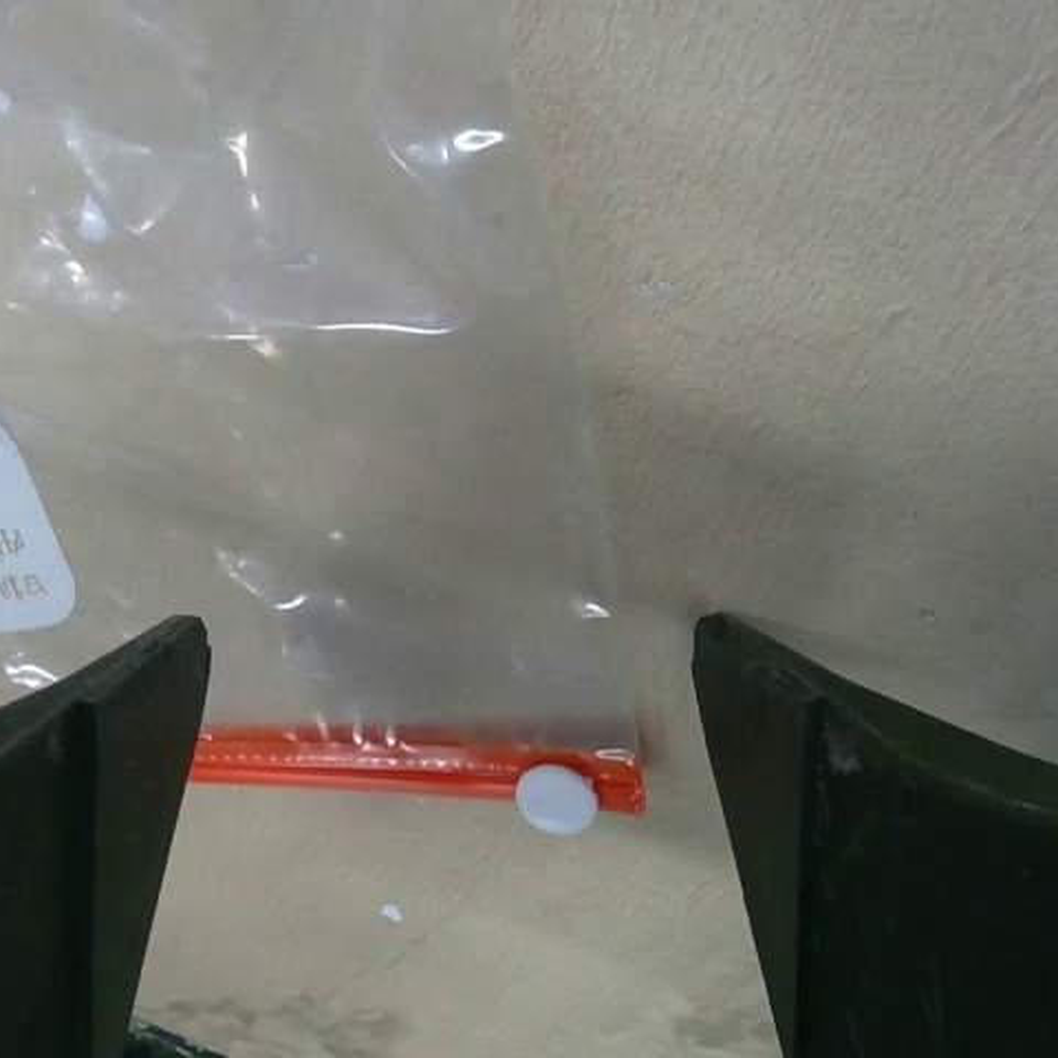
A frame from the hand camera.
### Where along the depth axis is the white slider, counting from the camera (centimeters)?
16.7

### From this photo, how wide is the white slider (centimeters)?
1.5

